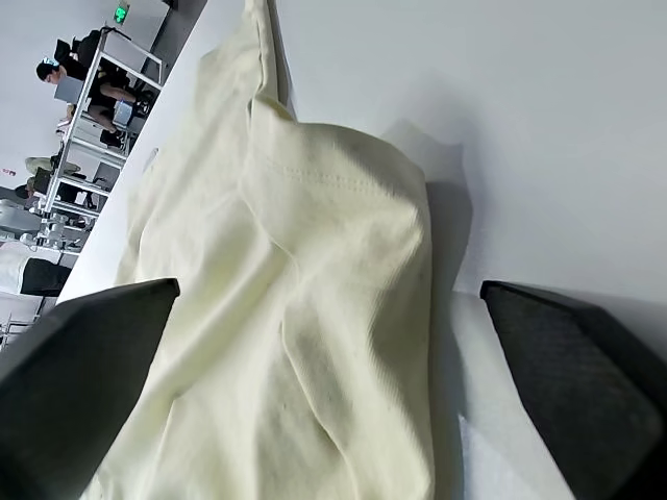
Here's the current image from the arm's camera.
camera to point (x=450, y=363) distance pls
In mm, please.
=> Roughly 97 mm.
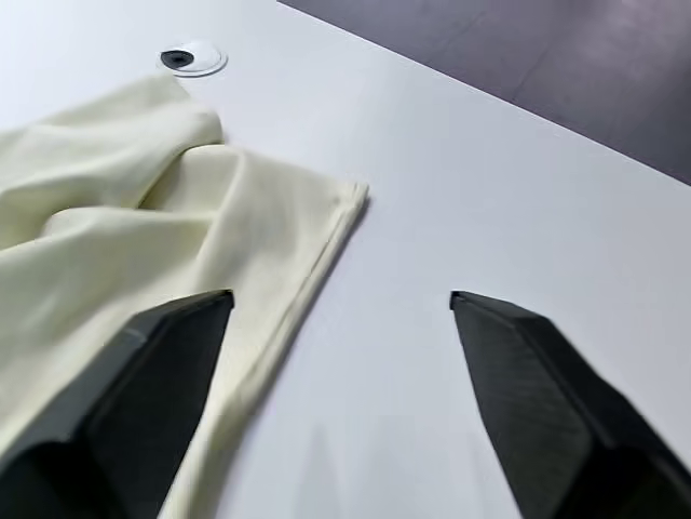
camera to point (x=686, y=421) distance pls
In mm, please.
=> Roughly 165 mm.
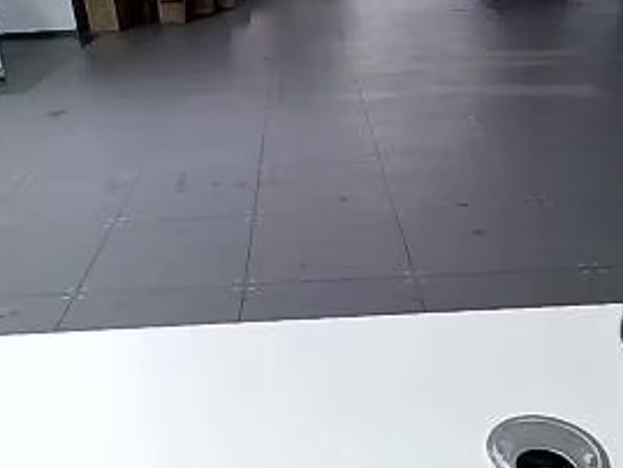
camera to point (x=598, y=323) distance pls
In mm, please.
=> Roughly 490 mm.
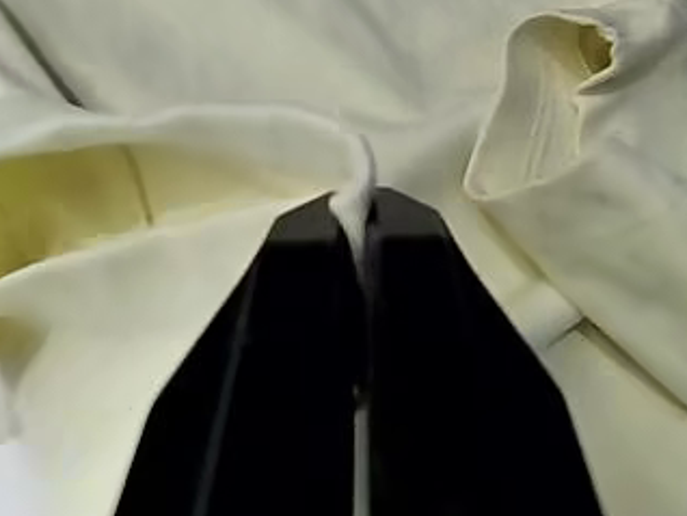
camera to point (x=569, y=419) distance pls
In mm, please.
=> Roughly 62 mm.
